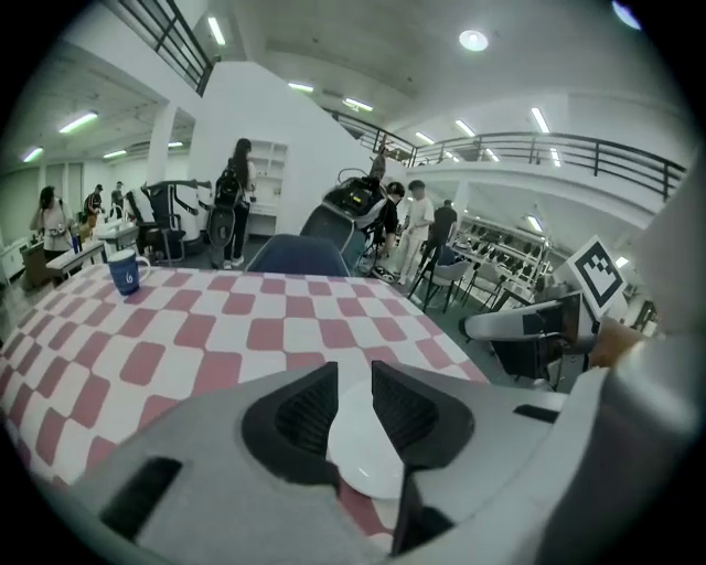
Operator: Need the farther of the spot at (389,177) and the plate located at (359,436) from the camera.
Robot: spot at (389,177)
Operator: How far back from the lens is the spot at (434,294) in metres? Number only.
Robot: 2.33
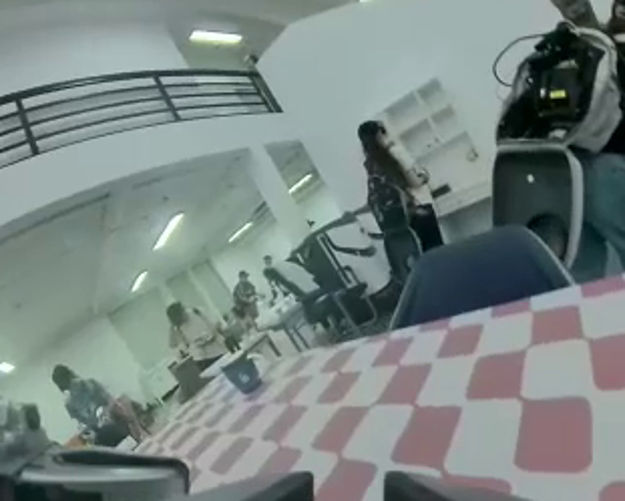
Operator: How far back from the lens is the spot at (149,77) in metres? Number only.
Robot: 3.24
